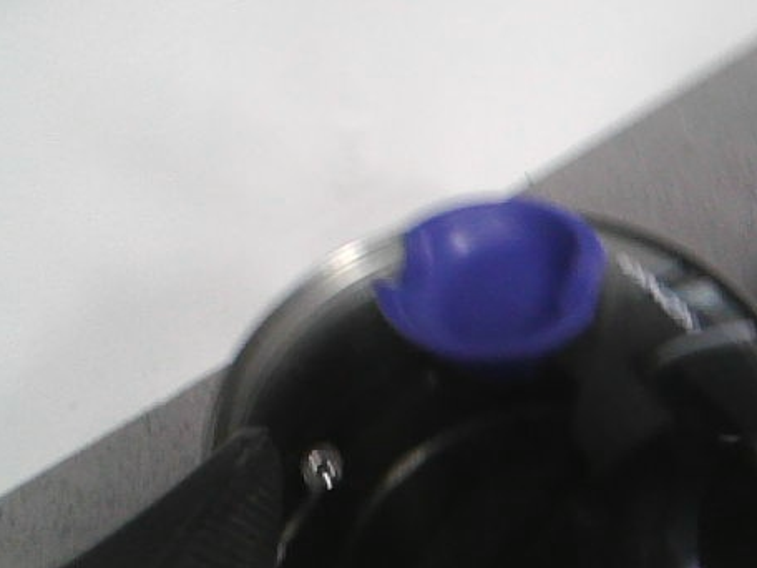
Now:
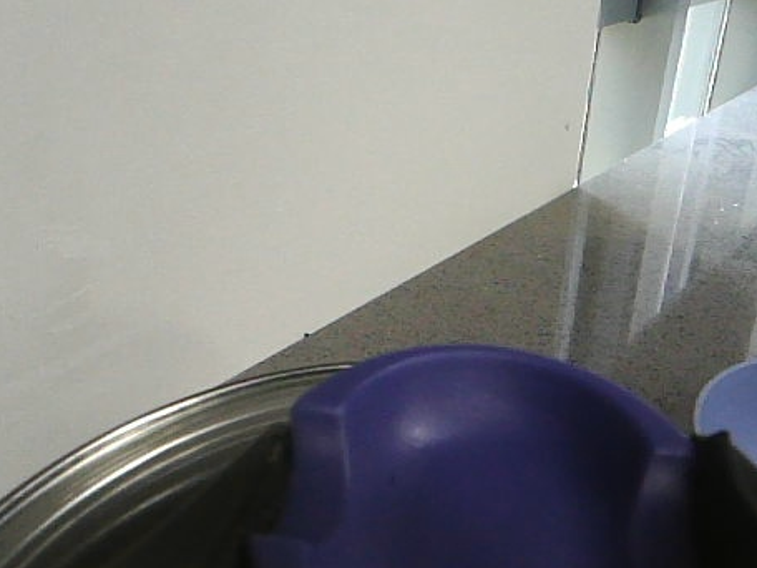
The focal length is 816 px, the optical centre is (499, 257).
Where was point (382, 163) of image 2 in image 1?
[584, 25]
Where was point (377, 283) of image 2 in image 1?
[586, 129]
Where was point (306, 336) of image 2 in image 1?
[526, 175]
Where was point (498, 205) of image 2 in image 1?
[707, 48]
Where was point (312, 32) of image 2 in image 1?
out of view
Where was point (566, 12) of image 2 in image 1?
out of view
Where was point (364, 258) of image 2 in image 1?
[573, 108]
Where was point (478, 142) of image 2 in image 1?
out of view
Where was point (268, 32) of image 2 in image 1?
out of view
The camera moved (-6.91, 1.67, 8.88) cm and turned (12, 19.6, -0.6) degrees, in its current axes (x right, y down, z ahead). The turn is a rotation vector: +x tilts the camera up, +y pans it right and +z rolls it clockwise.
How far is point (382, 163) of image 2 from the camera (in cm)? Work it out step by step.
Same point in image 1: (584, 25)
Lens distortion: small
Corrected for the turn = (584, 25) rotated by (-12, -19.6, 0.6) degrees = (303, 200)
Disparity in x = 303 - 382 = -79 px
Pixels from centre = 303 - 499 = -196 px
Depth = (focal length * move right - pixels from centre * move ahead) / disparity = (816 * (-6.91) - (-196) * 8.88) / (-79) = (-5638.56 - (-1740.48)) / (-79) = -3898.08 / (-79) = 49.3 cm
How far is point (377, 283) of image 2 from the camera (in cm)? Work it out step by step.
Same point in image 1: (586, 129)
Lens distortion: small
Corrected for the turn = (586, 129) rotated by (-12, -19.6, 0.6) degrees = (303, 301)
Disparity in x = 303 - 377 = -74 px
Pixels from centre = 303 - 499 = -196 px
Depth = (focal length * move right - pixels from centre * move ahead) / disparity = (816 * (-6.91) - (-196) * 8.88) / (-74) = (-5638.56 - (-1740.48)) / (-74) = -3898.08 / (-74) = 52.7 cm
